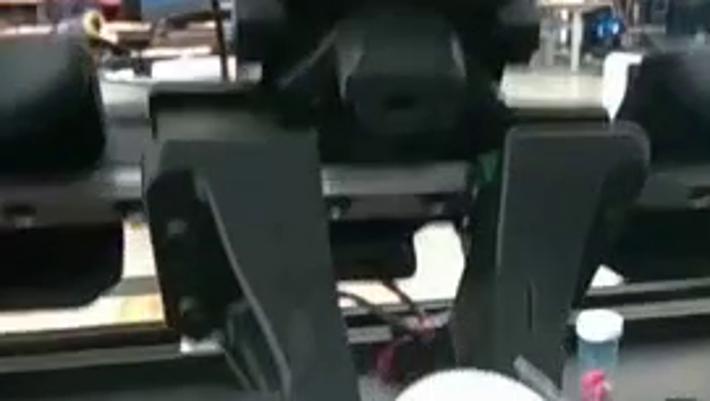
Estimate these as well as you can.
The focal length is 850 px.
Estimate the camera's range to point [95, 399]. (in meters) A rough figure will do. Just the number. 0.55
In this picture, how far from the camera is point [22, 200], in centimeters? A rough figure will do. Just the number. 16
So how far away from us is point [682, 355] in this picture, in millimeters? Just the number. 577
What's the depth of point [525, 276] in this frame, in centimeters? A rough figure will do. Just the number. 15
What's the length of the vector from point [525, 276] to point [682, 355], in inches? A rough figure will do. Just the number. 19
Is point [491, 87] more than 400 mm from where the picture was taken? no
